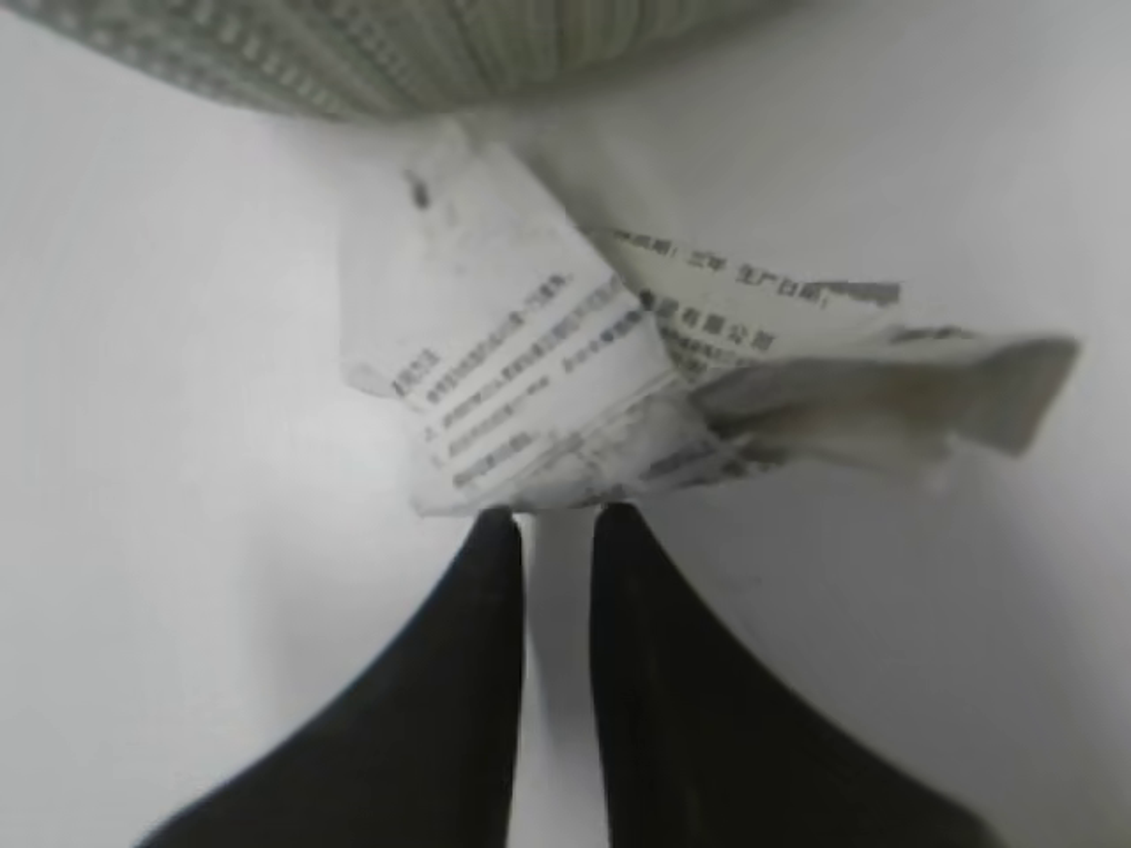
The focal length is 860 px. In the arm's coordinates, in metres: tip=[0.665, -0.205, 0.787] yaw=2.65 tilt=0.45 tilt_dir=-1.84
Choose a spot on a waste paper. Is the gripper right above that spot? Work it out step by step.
Waste paper: at (601, 363)
Going straight down, the gripper lands at: (567, 557)
Error right in the image ~ 0.006 m
Error up in the image ~ 0.029 m
Image right, in the arm's axes = (cos(yaw), sin(yaw)) = (cos(2.65), sin(2.65)) = (-0.882, 0.472)
Image up, in the arm's axes = (-sin(yaw), cos(yaw)) = (-0.472, -0.882)
Move = error right * image right + error up * image up = 0.006 * (-0.882, 0.472) + 0.029 * (-0.472, -0.882) = (-0.019, -0.023) m
Target = tip + move = (0.665, -0.205) + (-0.019, -0.023) = (0.646, -0.228) m
Length of the move = sqrt((-0.019)**2 + (-0.023)**2) = 0.030 m
Lined up (within 0.02 m)? 0.030 >= 0.02, so no
